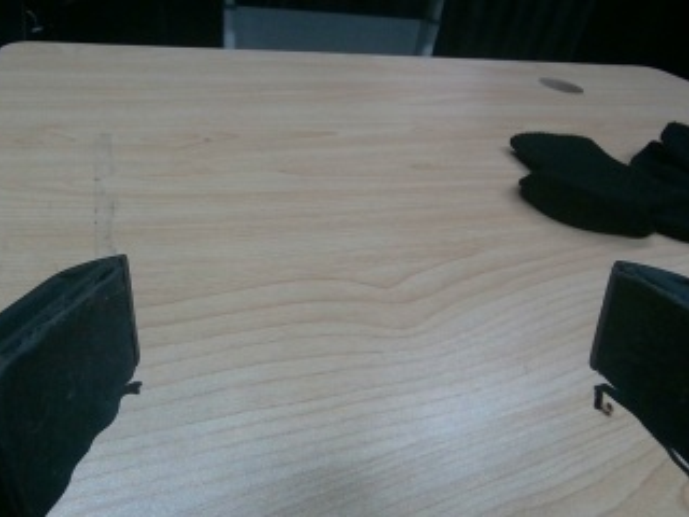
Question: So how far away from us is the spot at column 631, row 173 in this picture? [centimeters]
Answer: 33.3

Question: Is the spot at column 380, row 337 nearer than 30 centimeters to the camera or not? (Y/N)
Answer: Y

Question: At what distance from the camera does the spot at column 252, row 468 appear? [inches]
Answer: 5.6

